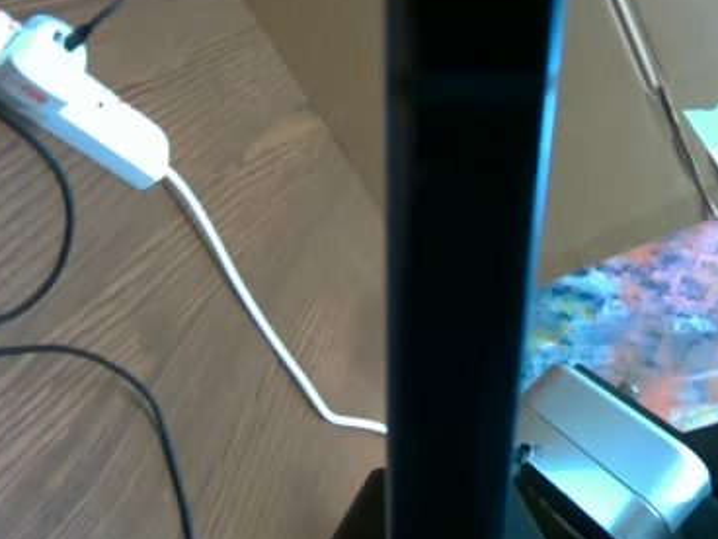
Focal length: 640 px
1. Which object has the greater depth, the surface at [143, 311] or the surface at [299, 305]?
The surface at [299, 305] is further away.
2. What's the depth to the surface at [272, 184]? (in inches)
Maybe 30.2 inches.
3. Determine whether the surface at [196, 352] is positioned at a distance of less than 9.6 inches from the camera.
No
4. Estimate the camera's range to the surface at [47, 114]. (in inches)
Roughly 19.6 inches from the viewpoint.
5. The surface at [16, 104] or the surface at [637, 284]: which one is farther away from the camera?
The surface at [637, 284] sits farther back.
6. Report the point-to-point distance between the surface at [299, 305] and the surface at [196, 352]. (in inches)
Estimated: 7.0 inches.
